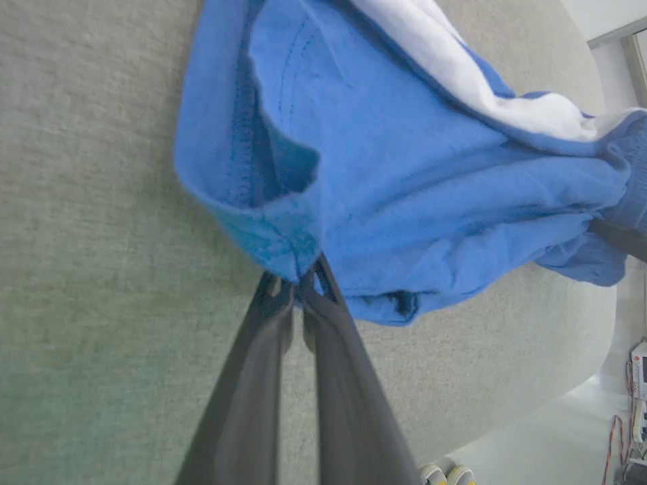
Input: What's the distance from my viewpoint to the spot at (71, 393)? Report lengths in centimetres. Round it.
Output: 9 cm
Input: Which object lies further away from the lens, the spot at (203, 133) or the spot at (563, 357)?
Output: the spot at (563, 357)
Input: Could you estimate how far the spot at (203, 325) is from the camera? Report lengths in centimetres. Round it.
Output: 11 cm
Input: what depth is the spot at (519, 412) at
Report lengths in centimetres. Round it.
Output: 29 cm
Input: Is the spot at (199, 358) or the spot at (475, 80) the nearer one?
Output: the spot at (199, 358)
